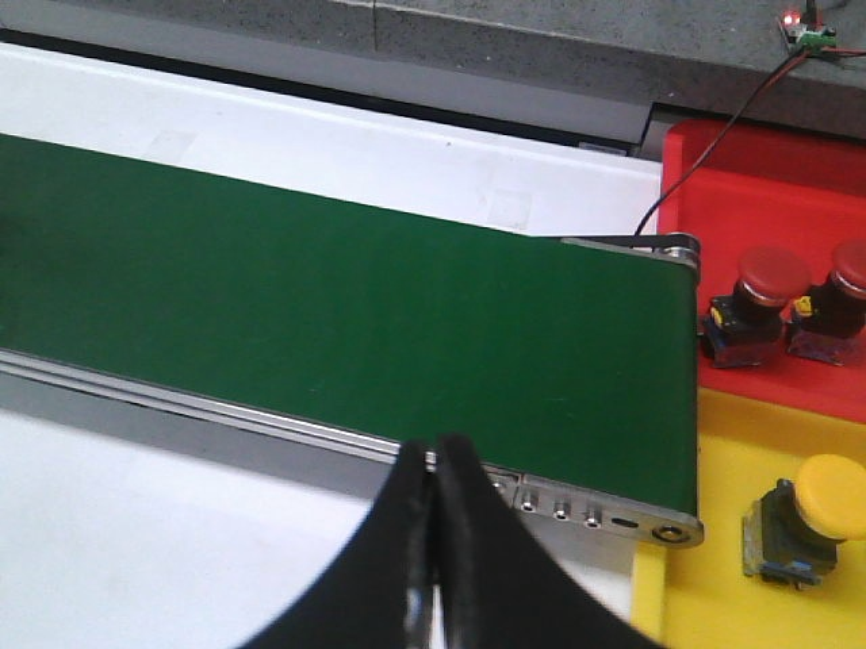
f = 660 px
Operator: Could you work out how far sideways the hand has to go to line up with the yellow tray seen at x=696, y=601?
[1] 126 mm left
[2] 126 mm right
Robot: 2
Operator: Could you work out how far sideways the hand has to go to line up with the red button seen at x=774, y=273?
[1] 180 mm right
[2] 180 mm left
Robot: 1
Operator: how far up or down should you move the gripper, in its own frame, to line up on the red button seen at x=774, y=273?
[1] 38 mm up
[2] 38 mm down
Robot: 2
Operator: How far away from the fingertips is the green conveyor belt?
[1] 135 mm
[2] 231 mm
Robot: 2
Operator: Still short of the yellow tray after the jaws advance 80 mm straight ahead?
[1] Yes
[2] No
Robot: 1
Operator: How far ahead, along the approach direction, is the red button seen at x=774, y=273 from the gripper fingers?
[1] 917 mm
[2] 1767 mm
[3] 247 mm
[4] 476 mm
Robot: 3
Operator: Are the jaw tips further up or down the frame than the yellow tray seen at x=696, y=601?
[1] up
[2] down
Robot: 1
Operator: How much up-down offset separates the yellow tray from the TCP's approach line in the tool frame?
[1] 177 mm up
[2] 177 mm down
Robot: 2
